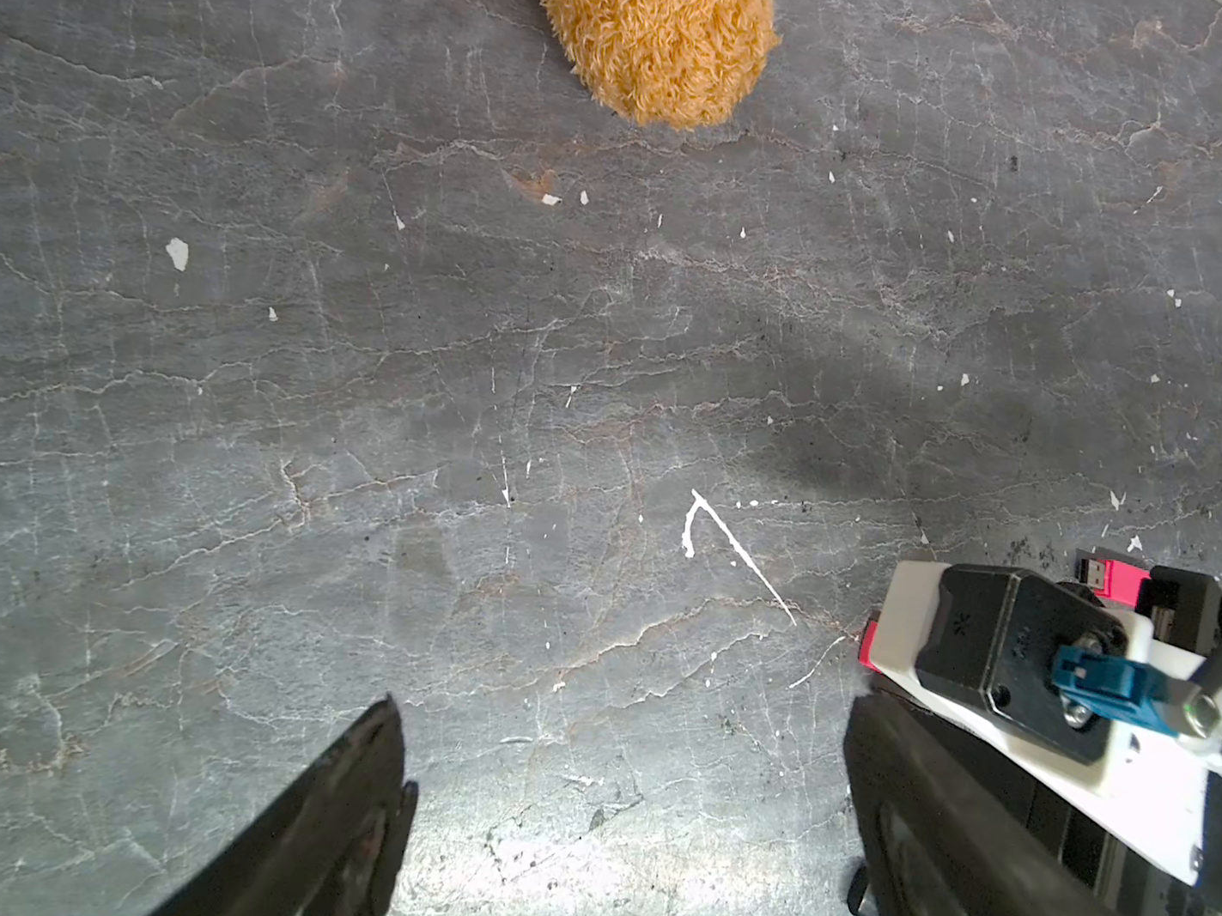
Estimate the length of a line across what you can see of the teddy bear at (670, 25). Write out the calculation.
Real span: about 7.6 cm
Edges: (551, 25), (775, 25)
Span in pixels = 775 - 551 = 224 px
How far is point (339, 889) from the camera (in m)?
0.076
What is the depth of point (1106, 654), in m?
0.118
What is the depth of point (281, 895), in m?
0.061
